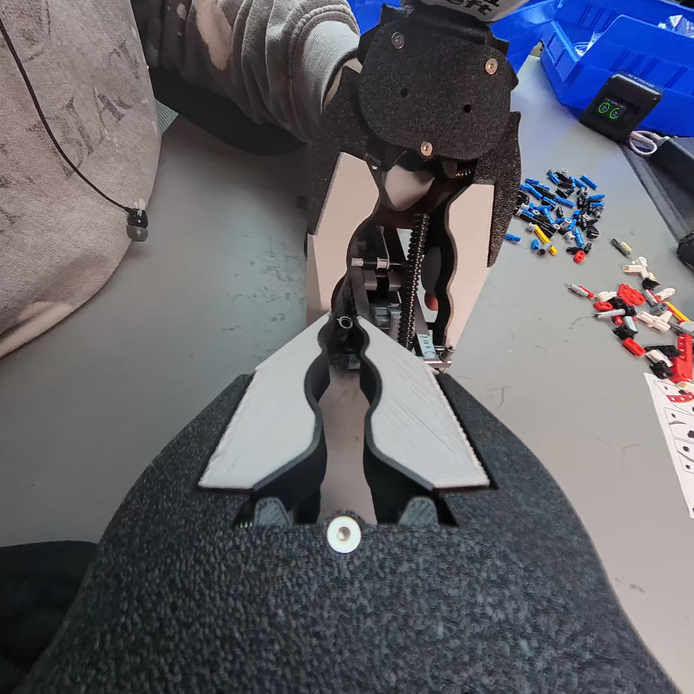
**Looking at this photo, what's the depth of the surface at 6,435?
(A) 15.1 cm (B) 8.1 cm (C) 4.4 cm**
A

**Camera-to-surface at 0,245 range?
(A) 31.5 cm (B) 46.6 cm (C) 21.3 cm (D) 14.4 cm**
D

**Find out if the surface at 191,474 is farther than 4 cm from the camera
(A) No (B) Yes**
B

